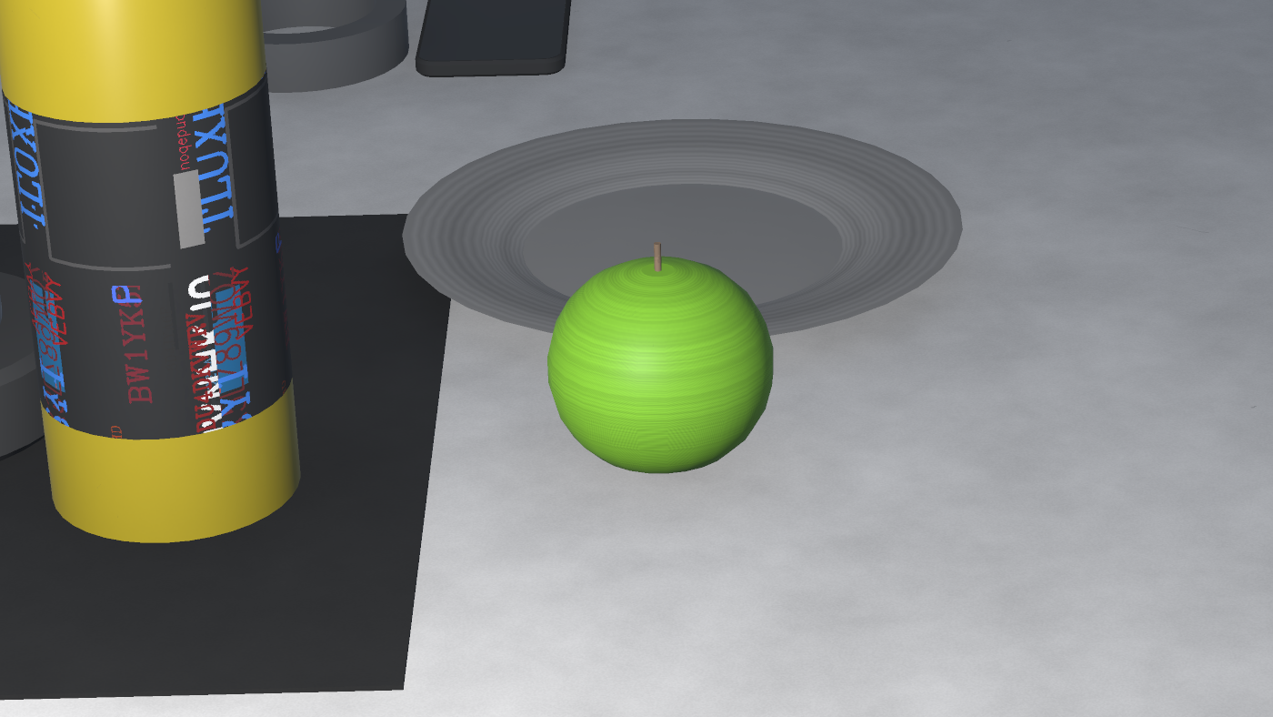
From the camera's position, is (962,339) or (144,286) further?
(962,339)

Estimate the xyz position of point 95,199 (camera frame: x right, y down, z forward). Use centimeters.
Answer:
(-17.7, -5.2, 103.4)

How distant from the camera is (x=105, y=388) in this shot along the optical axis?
3.495 feet

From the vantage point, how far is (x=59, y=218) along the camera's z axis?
3.422 ft

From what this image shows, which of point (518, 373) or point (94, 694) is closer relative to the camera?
point (94, 694)

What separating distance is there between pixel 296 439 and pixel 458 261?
0.167 m

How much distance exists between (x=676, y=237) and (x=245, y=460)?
275mm

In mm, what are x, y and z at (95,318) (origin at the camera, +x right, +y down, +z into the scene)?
(-180, -13, 1054)

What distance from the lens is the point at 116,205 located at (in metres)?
1.034

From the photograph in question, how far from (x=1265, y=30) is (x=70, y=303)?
68.7 cm

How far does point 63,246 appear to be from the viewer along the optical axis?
1.047 meters

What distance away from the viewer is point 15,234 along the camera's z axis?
1333 mm

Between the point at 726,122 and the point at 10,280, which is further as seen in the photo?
the point at 726,122

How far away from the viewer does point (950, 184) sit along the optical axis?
4.456ft

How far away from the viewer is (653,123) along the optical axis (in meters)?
1.387

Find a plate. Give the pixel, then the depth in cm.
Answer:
[696,198], 133.7 cm

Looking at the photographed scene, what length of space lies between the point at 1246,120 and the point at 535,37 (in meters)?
0.339

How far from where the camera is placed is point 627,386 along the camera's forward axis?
3.562 feet
